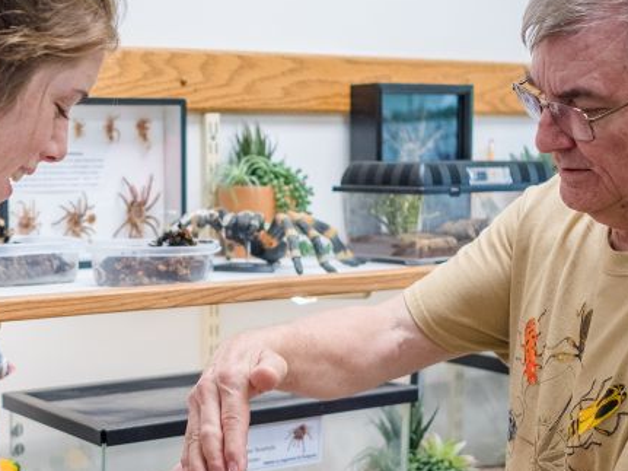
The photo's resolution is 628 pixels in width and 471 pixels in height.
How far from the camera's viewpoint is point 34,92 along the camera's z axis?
999mm

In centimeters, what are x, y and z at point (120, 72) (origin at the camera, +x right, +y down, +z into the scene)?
(-34, -29, 216)

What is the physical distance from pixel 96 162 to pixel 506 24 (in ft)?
3.59

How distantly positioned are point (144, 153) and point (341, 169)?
48 cm

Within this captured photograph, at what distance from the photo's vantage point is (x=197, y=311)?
94.2 inches

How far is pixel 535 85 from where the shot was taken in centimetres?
144

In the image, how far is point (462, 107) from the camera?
2592 mm

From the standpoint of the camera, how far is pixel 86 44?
101cm

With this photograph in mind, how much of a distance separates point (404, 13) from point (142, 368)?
937mm

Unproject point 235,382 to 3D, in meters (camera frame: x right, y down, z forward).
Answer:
(-0.10, 0.19, 1.55)

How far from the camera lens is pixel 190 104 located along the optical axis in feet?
7.43

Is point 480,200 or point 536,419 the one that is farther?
point 480,200

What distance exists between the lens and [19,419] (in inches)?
78.9

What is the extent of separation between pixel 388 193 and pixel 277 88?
31 cm

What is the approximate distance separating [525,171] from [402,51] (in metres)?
0.41

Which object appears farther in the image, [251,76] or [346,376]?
[251,76]

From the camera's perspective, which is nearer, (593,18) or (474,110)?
(593,18)

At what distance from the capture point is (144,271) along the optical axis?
1.87 meters

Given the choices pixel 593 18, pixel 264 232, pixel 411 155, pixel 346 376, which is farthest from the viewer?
pixel 411 155

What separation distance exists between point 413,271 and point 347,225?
0.30 m

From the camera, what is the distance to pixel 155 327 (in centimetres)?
234

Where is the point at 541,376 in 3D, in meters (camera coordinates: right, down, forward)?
(0.29, 0.18, 1.54)

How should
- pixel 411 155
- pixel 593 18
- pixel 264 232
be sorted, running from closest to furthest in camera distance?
pixel 593 18
pixel 264 232
pixel 411 155
